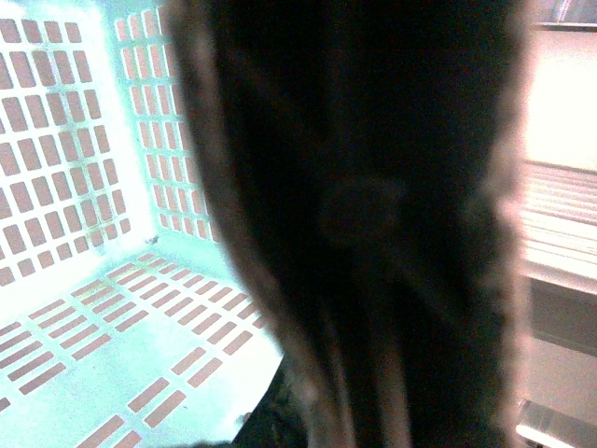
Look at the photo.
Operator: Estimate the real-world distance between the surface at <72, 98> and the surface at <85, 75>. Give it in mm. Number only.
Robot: 20
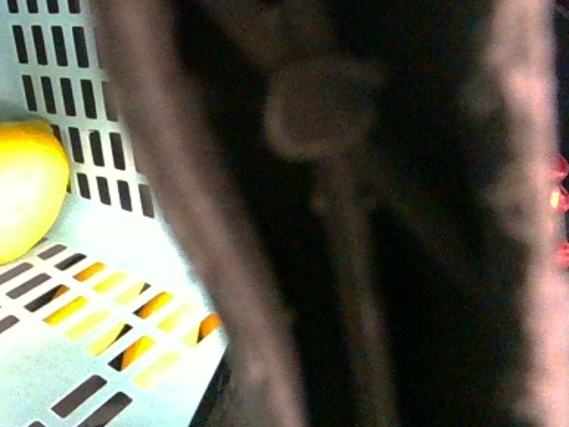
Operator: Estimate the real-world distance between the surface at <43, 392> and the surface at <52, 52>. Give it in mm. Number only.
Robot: 164
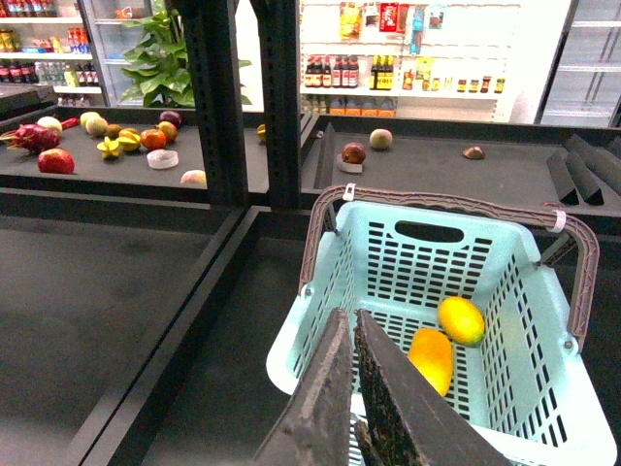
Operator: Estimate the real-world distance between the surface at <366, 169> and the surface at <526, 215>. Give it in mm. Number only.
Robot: 930
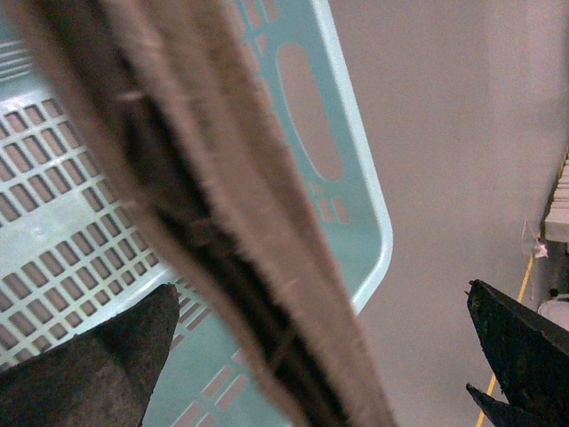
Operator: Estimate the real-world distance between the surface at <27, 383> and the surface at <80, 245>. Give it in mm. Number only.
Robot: 274
